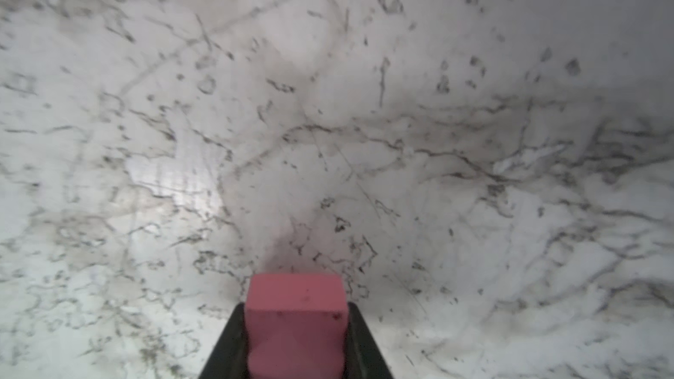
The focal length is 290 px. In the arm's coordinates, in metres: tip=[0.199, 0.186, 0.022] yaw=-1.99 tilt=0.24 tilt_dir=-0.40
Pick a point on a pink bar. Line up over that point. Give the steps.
Pink bar: pixel (296, 311)
Going straight down, the gripper lands at: (298, 325)
Gap right in the image ≈ -0.001 m
Gap up in the image ≈ 0.016 m
Image right, in the arm's axes = (cos(yaw), sin(yaw)) = (cos(-1.99), sin(-1.99)) = (-0.407, -0.913)
Image up, in the arm's axes = (-sin(yaw), cos(yaw)) = (0.913, -0.407)
Move = gap right × image right + gap up × image up = -0.001 × (-0.407, -0.913) + 0.016 × (0.913, -0.407) = (0.015, -0.006) m
Goal = tip + move = (0.199, 0.186) + (0.015, -0.006) = (0.214, 0.180) m
Distance to move = √(0.015² + (-0.006)²) = 0.016 m
Already lined up (within 0.02 m)? 0.016 < 0.02, so yes
